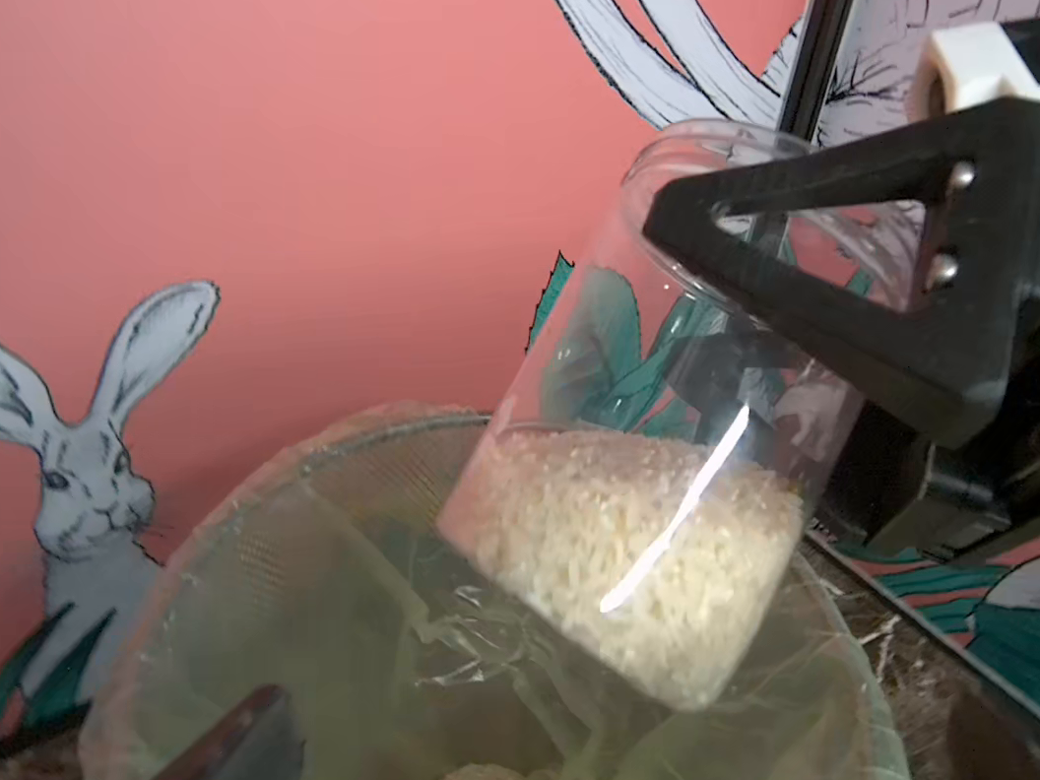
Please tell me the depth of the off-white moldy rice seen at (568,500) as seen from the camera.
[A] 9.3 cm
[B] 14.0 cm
B
